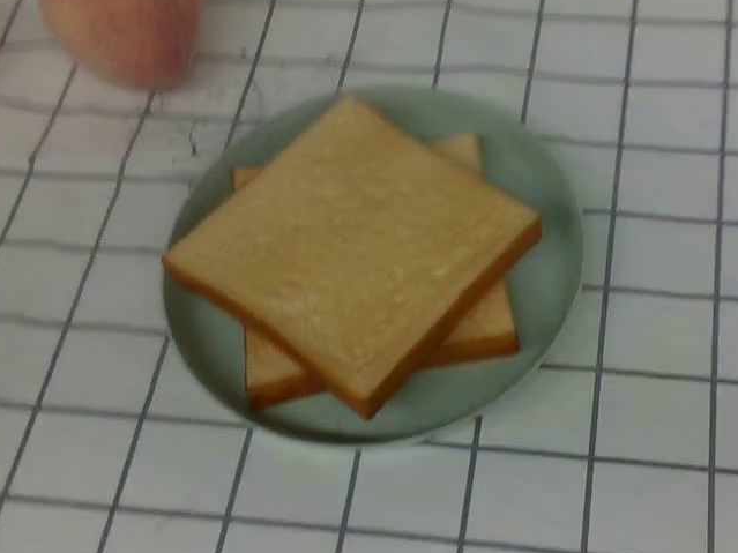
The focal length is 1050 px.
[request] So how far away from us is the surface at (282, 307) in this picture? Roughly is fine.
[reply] The depth is 435 millimetres.
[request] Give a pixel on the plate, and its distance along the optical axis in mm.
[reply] (546, 246), 465 millimetres
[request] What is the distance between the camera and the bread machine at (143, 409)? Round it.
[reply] I can't see the bread machine here.
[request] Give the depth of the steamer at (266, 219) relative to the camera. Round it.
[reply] This photo doesn't show any steamer.
